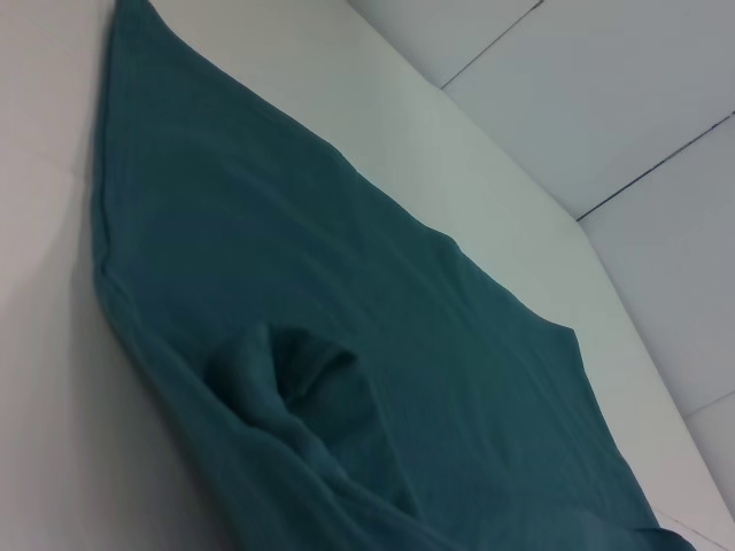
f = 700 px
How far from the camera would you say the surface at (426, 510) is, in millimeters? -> 354 millimeters
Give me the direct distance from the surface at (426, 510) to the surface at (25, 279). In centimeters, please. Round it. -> 22 centimeters
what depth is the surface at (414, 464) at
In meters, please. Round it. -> 0.37 meters
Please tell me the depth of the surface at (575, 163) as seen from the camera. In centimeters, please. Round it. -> 107 centimeters
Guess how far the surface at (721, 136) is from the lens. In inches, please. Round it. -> 41 inches
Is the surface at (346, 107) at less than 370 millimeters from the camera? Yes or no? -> No
